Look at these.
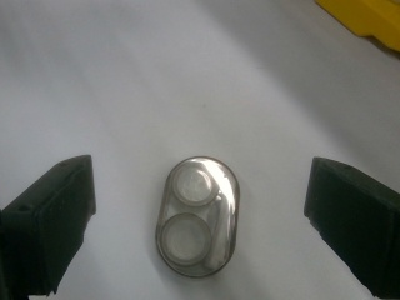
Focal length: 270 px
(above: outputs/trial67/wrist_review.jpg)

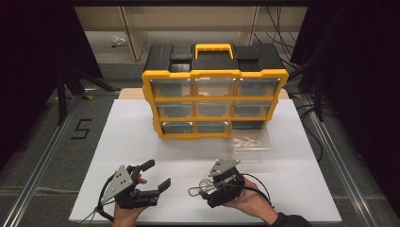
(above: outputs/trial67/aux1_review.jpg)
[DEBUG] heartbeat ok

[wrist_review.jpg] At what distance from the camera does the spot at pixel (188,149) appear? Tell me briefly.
It's 17.6 cm away.
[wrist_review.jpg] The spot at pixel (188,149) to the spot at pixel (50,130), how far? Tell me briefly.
It's about 9.3 cm.
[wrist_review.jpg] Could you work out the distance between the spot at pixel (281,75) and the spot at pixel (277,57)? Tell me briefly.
Looks like 1.7 cm.
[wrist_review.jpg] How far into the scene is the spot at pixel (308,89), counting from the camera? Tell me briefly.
Depth: 20.3 cm.
